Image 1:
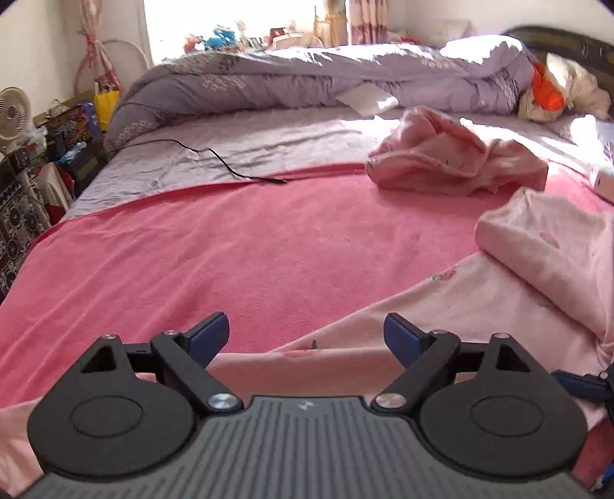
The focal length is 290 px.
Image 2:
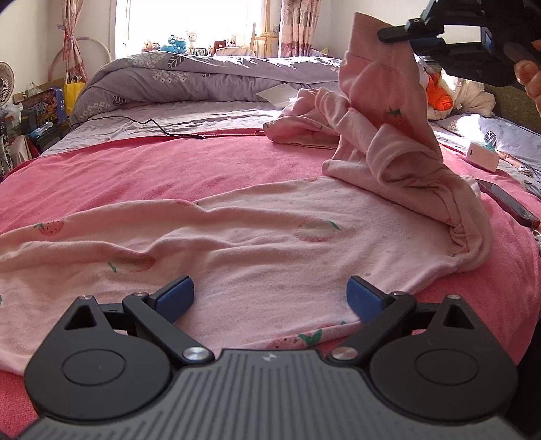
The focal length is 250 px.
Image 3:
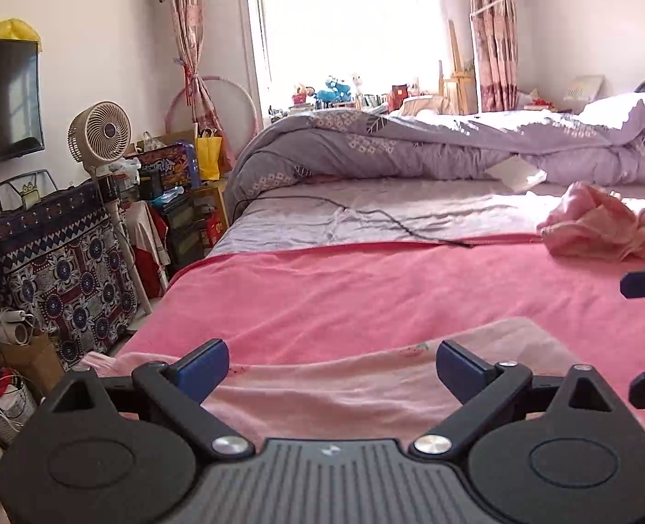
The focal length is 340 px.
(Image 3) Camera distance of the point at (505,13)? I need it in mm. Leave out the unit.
1736
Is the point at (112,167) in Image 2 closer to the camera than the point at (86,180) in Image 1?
yes
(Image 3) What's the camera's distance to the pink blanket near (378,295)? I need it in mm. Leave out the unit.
402
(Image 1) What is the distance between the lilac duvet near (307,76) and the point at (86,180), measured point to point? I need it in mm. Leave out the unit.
1542
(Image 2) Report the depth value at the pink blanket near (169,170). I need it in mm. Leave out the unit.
319
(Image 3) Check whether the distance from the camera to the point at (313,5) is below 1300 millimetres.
no
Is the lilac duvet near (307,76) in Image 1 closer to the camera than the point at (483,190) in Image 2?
no
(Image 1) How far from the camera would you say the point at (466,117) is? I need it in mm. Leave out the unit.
807
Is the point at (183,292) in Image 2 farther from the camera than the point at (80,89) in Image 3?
no
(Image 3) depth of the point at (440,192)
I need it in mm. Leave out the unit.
875
